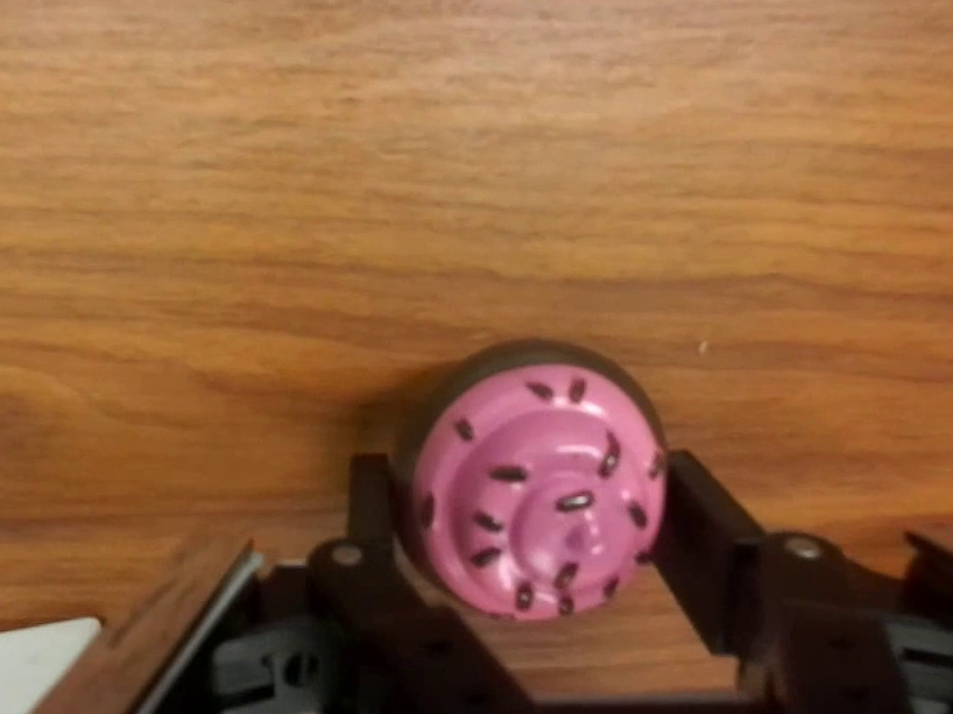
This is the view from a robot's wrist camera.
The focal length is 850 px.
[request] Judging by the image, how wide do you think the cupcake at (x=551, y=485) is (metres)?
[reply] 0.046 metres
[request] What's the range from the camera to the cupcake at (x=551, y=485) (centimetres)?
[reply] 14.3 centimetres
